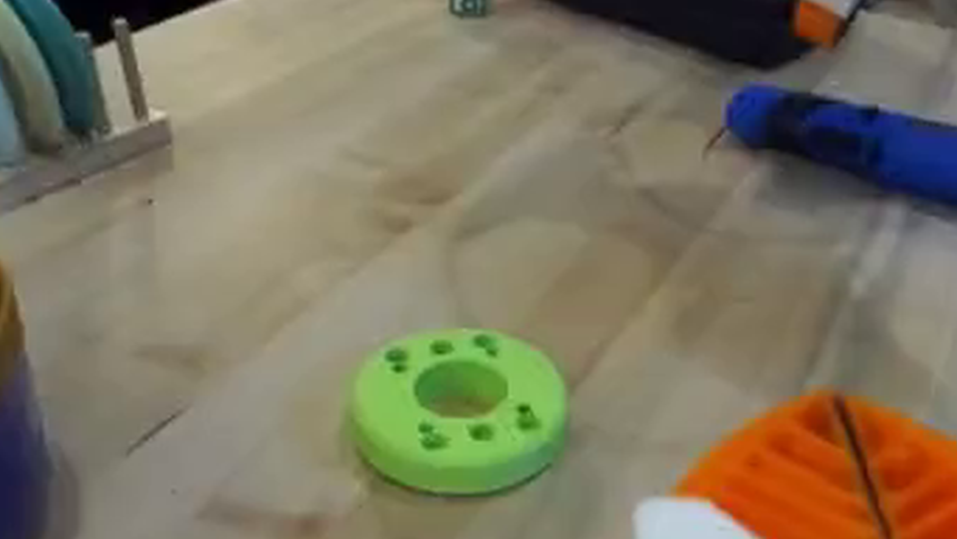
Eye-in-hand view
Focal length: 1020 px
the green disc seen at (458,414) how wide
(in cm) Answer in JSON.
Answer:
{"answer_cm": 8.4}
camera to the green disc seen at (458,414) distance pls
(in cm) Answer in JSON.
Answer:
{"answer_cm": 42.6}
